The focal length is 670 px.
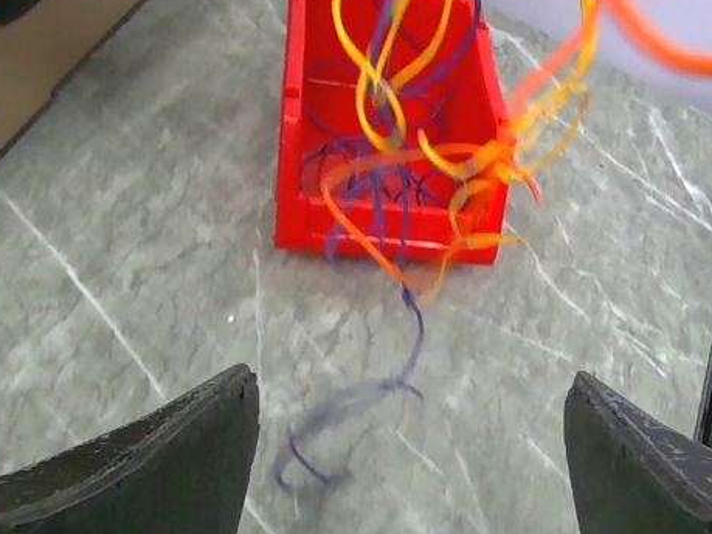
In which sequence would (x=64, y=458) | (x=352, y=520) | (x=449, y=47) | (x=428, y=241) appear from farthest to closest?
1. (x=449, y=47)
2. (x=428, y=241)
3. (x=352, y=520)
4. (x=64, y=458)

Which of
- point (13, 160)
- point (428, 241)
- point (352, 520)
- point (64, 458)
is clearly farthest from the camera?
point (13, 160)

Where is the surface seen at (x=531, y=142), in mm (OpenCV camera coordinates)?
(128, -90, 479)

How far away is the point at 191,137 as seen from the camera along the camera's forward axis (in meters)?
0.428

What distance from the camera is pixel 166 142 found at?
1.385 ft

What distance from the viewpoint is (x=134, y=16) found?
1.602 feet

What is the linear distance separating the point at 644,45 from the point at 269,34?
0.317m

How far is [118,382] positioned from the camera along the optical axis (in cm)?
32.3

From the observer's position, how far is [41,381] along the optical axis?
0.319 metres

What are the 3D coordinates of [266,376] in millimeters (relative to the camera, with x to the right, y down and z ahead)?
(-43, 54, 335)

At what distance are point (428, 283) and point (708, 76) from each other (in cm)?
36.4

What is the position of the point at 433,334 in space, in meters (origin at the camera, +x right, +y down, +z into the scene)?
(0.043, 0.037, 0.365)

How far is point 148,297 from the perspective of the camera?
35.3cm

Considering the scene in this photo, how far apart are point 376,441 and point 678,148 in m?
0.356

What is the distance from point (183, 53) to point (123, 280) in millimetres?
190

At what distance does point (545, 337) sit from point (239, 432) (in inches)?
10.71

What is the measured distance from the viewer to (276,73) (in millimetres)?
477

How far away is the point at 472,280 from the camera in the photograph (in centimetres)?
39.2

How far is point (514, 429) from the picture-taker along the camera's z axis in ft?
1.103

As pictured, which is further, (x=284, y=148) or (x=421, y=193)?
(x=421, y=193)

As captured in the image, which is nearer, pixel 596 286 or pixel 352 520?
pixel 352 520

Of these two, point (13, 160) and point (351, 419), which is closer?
point (351, 419)

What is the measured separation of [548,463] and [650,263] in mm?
173
